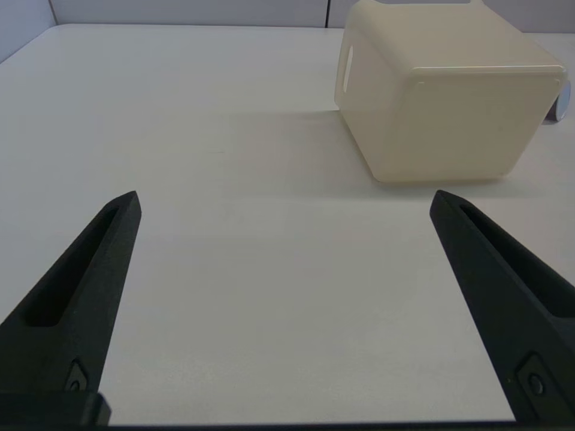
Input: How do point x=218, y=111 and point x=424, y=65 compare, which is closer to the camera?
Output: point x=424, y=65
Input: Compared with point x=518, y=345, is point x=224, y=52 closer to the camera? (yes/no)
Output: no
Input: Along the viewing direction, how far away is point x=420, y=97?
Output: 24.6 centimetres
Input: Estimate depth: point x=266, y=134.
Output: 34.7 centimetres
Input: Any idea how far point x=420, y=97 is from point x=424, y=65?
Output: 1.8 centimetres
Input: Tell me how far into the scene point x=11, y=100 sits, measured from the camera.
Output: 37.9 centimetres
